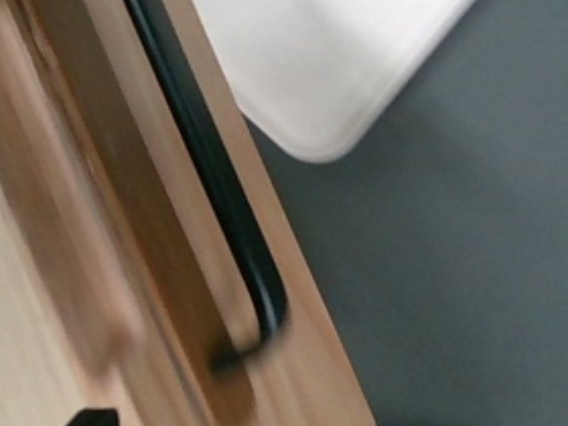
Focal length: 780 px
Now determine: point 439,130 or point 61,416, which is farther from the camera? point 439,130
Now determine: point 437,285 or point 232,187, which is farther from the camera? point 437,285
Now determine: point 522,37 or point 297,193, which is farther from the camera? point 297,193
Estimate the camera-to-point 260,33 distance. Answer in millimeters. 513 mm
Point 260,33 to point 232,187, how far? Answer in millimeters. 317 mm
